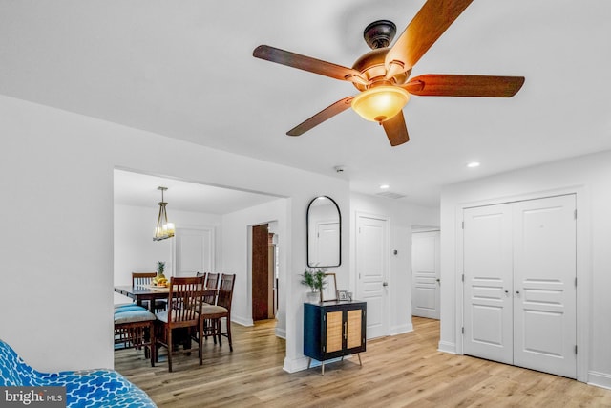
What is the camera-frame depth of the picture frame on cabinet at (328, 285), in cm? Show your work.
Edge pixels: (328, 272), (329, 301)
Physical size across the line of sight: about 37.1 cm
Size in pixels = sqrt((329 - 328)^2 + (301 - 272)^2) = 29 px
Focal length: about 360 px
Distance from the camera = focal length * physical size / size in pixels = 360 * 37.1 / 29 = 460.6 cm
